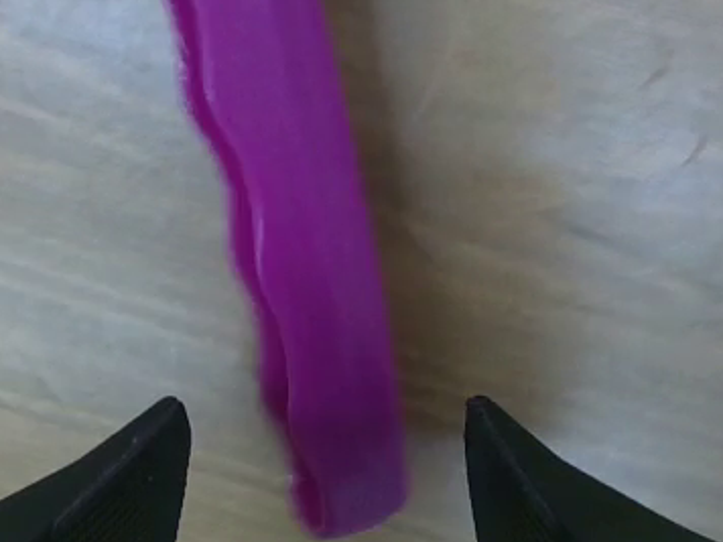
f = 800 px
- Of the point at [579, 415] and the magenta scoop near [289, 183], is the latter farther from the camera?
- No
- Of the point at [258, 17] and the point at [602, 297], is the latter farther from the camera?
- Yes
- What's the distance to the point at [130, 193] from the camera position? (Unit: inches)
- 6.6 inches
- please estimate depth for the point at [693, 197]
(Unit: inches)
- 6.1 inches
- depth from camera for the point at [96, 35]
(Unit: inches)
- 6.3 inches
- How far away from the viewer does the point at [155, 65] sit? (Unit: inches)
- 6.3 inches
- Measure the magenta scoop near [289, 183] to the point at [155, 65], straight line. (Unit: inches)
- 2.0 inches
